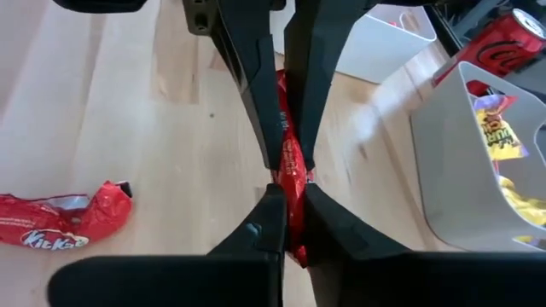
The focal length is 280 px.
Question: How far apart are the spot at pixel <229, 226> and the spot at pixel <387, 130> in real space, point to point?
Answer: 22.5 cm

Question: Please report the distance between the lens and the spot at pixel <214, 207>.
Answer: 21.0 cm

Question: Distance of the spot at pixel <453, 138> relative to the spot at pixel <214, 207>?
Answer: 23.9 cm

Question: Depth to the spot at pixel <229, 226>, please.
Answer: 20.7 cm

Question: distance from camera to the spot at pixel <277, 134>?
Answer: 11.0 cm

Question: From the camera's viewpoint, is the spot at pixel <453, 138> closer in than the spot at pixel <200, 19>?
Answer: no

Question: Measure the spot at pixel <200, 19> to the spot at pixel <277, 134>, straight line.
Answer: 5.9 cm

